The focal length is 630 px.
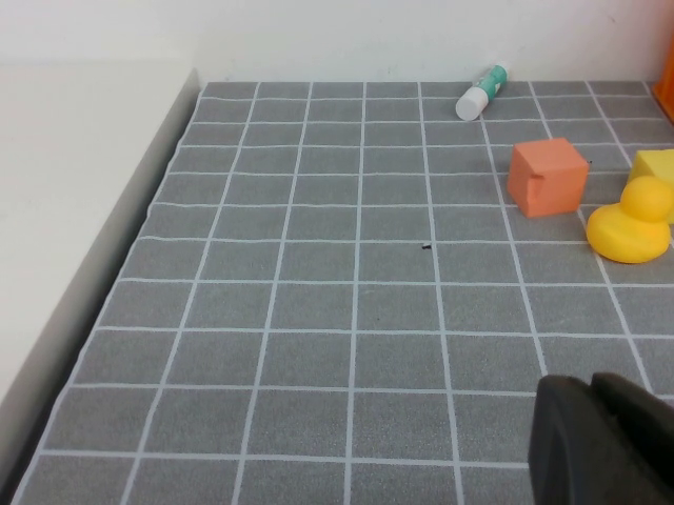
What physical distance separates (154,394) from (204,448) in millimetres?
48

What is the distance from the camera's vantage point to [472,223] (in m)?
0.452

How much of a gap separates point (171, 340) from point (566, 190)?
0.282m

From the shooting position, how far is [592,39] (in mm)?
576

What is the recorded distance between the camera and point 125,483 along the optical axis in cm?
30.5

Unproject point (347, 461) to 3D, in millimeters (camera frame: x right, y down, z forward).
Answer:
(7, 97, 310)

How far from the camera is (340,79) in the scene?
0.626 m

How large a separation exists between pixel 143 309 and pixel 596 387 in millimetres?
332

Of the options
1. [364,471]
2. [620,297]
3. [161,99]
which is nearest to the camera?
[364,471]

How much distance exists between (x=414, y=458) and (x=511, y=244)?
181 millimetres

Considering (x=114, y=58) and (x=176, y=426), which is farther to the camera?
(x=114, y=58)

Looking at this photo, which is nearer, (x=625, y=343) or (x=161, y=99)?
(x=625, y=343)

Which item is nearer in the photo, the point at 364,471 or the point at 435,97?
the point at 364,471

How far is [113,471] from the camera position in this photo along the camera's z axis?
31.0 centimetres

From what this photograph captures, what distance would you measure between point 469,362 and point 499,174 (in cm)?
19.9

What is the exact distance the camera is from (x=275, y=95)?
614mm

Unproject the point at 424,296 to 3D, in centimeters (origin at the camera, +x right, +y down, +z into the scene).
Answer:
(5.7, 2.2, 39.6)

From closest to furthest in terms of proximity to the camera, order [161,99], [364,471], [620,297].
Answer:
[364,471]
[620,297]
[161,99]

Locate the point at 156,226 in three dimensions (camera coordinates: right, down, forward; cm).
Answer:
(-12.8, -2.5, 46.1)

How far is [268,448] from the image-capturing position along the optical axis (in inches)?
12.47

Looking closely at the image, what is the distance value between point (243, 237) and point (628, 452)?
15.00 inches

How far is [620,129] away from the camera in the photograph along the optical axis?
54.2cm

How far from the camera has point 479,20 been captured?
57.4 centimetres
